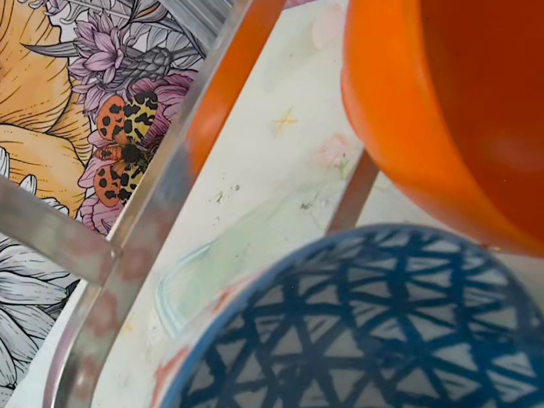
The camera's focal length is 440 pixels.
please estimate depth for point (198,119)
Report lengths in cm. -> 14.0
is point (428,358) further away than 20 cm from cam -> no
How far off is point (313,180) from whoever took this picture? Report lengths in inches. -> 12.8
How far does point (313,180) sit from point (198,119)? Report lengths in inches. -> 7.5
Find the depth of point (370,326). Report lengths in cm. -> 13.9
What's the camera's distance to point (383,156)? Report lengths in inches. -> 5.4
